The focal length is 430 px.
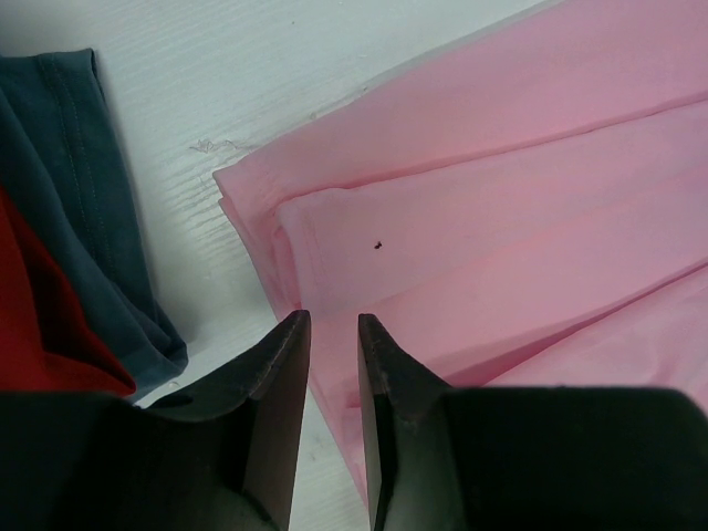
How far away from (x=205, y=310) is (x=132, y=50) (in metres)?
0.120

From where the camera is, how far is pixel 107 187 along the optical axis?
186mm

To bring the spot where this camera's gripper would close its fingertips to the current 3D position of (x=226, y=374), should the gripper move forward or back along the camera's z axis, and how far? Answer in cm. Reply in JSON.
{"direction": "back", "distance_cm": 5.8}

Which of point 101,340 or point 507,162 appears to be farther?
point 507,162

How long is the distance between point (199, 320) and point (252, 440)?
0.515 feet

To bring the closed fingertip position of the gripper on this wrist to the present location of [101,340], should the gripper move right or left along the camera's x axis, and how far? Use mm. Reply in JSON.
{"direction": "left", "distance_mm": 89}

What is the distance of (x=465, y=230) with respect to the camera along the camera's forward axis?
0.211 meters

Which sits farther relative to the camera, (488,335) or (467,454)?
(488,335)

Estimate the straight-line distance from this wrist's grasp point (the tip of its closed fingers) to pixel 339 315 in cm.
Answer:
6.3

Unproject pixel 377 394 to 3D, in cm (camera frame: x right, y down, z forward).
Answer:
(0.5, 2.4, 8.5)

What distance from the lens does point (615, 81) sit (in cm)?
20.2

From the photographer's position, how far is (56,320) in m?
0.151

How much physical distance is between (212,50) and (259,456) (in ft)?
0.577

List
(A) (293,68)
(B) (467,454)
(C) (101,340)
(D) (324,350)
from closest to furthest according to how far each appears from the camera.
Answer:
(B) (467,454), (C) (101,340), (A) (293,68), (D) (324,350)

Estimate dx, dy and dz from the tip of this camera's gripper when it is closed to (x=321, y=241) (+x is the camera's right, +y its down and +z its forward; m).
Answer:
(-0.008, -0.031, 0.055)

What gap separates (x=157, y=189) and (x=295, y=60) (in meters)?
0.085

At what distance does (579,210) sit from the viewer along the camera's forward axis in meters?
0.216

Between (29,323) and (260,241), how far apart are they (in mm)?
101

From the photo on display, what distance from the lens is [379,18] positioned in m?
0.189

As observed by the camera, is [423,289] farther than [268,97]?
Yes

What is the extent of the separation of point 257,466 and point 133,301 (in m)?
0.146

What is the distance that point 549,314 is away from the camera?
0.230 meters

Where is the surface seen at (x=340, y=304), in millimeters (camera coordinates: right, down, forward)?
(-5, 16, 211)

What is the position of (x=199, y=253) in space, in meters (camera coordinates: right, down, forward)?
(-0.072, -0.009, 0.206)

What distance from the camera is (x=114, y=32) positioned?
18.1cm

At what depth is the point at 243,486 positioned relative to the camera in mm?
64

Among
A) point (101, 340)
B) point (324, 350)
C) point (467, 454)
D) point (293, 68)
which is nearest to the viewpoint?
point (467, 454)
